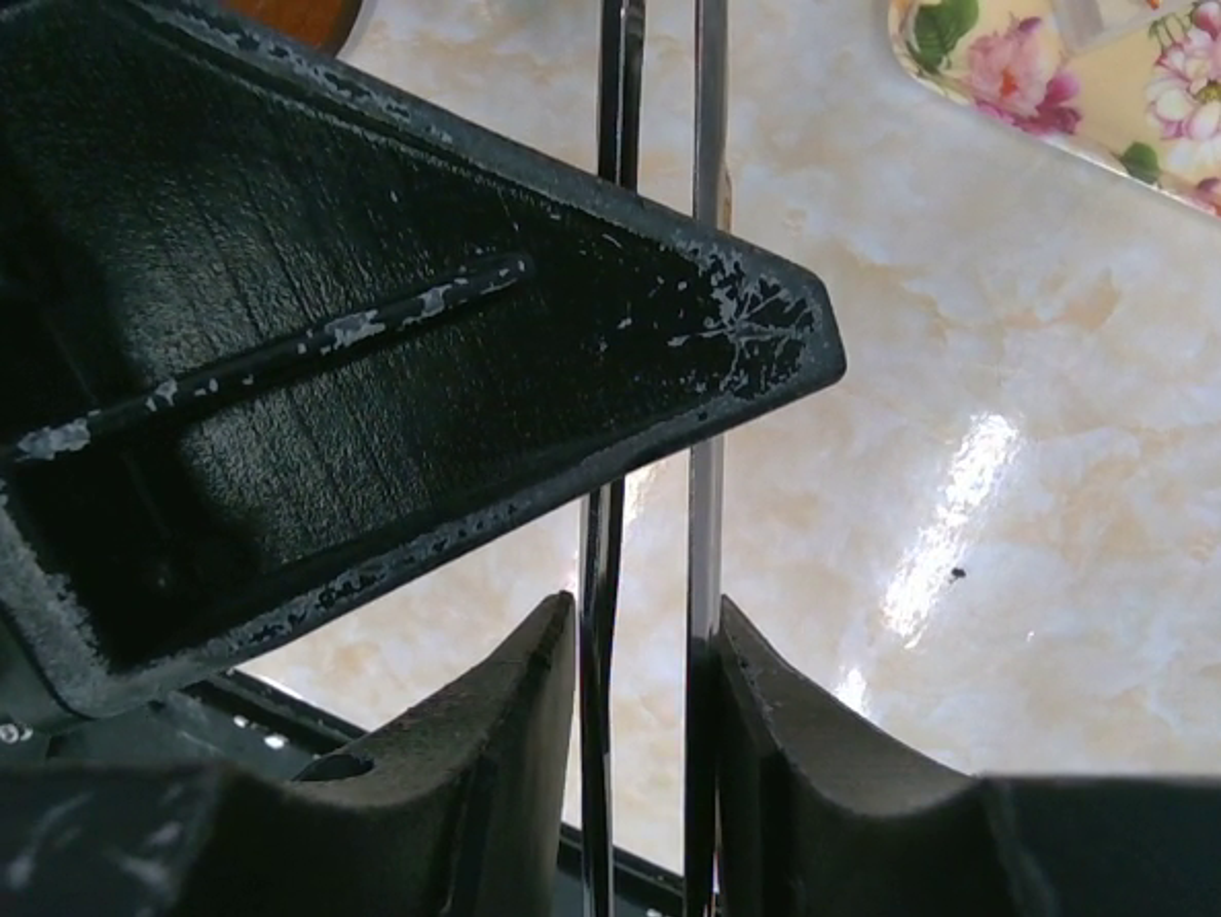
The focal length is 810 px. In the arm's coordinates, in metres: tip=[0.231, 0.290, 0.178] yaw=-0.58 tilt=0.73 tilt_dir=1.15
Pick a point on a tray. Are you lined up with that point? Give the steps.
Tray: at (1189, 97)
Going straight down, the gripper lands at: (706, 486)
Gap right in the image ~ 0.156 m
Gap up in the image ~ 0.132 m
Image right, in the arm's axes = (cos(yaw), sin(yaw)) = (cos(-0.58), sin(-0.58)) = (0.836, -0.548)
Image up, in the arm's axes = (-sin(yaw), cos(yaw)) = (0.548, 0.836)
Move = gap right * image right + gap up * image up = 0.156 * (0.836, -0.548) + 0.132 * (0.548, 0.836) = (0.203, 0.025) m
Goal = tip + move = (0.231, 0.290) + (0.203, 0.025) = (0.434, 0.315) m
Length of the move = sqrt(0.203**2 + 0.025**2) = 0.205 m
Lined up (within 0.02 m)? 0.205 >= 0.02, so no
